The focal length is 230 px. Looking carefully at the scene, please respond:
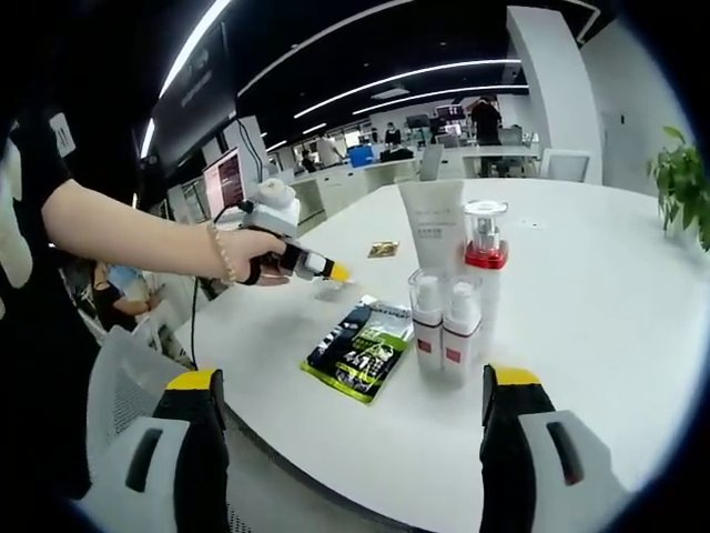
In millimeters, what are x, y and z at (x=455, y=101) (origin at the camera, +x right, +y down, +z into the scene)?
(2453, -3934, 4159)

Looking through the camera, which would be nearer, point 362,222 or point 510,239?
point 510,239

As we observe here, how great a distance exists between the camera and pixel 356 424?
200 mm

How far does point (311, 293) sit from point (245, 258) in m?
0.20

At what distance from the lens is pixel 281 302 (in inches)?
17.79

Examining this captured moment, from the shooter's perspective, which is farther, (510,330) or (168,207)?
(168,207)

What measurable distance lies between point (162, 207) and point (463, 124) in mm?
5180

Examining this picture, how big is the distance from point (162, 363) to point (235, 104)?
608 millimetres

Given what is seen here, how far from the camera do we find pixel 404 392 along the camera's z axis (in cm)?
22.0

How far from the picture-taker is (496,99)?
12.034 feet

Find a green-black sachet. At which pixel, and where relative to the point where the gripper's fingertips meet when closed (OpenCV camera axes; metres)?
[364,347], offset (0.004, 0.048, 0.163)

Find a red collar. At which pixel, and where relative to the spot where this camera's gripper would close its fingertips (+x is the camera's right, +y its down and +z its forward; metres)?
(486, 259), offset (0.099, -0.062, 0.043)

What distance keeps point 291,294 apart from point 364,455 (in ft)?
1.16

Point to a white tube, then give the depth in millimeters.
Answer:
(436,228), 201 millimeters

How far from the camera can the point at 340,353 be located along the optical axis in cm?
29.1

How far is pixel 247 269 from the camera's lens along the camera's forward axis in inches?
10.91

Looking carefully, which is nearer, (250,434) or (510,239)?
(250,434)

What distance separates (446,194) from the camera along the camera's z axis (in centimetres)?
18.3

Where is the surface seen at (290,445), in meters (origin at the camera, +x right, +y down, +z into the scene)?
(-0.065, 0.188, 0.188)

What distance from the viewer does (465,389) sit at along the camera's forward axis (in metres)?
0.20
